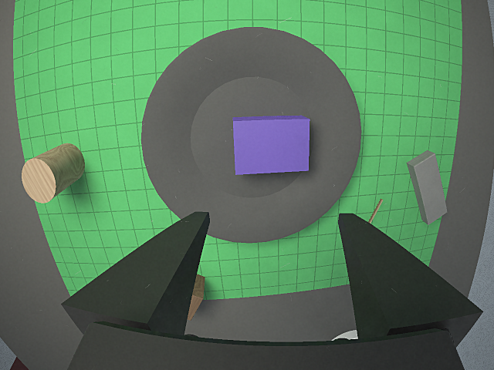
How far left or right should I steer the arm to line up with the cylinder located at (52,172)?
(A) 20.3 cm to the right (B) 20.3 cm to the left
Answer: (B) 20.3 cm to the left
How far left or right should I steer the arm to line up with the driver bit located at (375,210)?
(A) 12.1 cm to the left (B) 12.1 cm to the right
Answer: (B) 12.1 cm to the right
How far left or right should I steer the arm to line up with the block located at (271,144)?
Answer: 0.6 cm to the left.
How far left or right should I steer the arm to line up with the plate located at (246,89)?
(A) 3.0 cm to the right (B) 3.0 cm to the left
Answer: (B) 3.0 cm to the left
